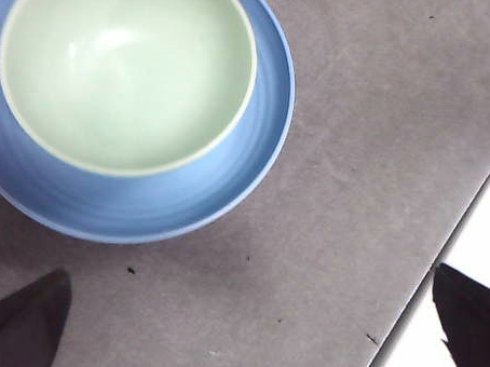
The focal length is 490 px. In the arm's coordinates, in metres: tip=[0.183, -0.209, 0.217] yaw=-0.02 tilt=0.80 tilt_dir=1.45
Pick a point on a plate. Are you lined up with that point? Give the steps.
Plate: pixel (133, 200)
Going straight down, the gripper lands at: (227, 347)
Gap right in the image ≈ -0.060 m
Gap up in the image ≈ 0.080 m
Image right, in the arm's axes = (cos(yaw), sin(yaw)) = (cos(-0.02), sin(-0.02)) = (1.000, -0.020)
Image up, in the arm's axes = (-sin(yaw), cos(yaw)) = (0.020, 1.000)
Move = gap right × image right + gap up × image up = -0.060 × (1.000, -0.020) + 0.080 × (0.020, 1.000) = (-0.058, 0.081) m
New position = tip + move = (0.183, -0.209) + (-0.058, 0.081) = (0.125, -0.128) m
Length of the move = √((-0.058)² + 0.081²) = 0.100 m
Lined up (within 0.02 m)? 0.100 ≥ 0.02, so no
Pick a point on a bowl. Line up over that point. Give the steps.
Bowl: pixel (128, 59)
Going straight down, the gripper lands at: (227, 347)
Gap right in the image ≈ -0.067 m
Gap up in the image ≈ 0.169 m
Image right, in the arm's axes = (cos(yaw), sin(yaw)) = (cos(-0.02), sin(-0.02)) = (1.000, -0.020)
Image up, in the arm's axes = (-sin(yaw), cos(yaw)) = (0.020, 1.000)
Move = gap right × image right + gap up × image up = -0.067 × (1.000, -0.020) + 0.169 × (0.020, 1.000) = (-0.064, 0.170) m
New position = tip + move = (0.183, -0.209) + (-0.064, 0.170) = (0.119, -0.039) m
Length of the move = √((-0.064)² + 0.170²) = 0.182 m
Lined up to begin with (within 0.02 m)? 0.182 ≥ 0.02, so no
